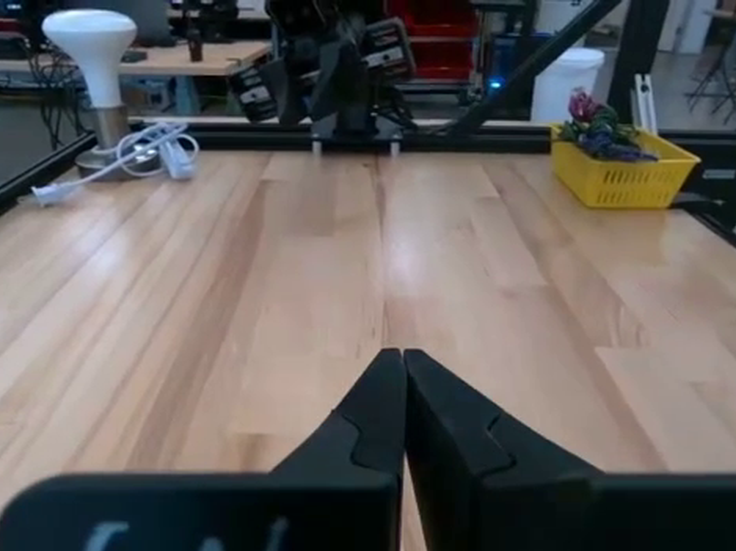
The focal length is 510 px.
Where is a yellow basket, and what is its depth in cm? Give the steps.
Pixel: (608, 182)
Edge pixels: (552, 165), (690, 173)
Apparent size = √((690 - 552)² + (173 - 165)²) = 138 px
True size ≈ 15.0 cm
Distance = focal length · true size / apparent size = 510 · 15.0 / 138 = 55.4 cm
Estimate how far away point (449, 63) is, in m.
4.06
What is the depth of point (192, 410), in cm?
29.1
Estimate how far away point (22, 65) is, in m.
1.73
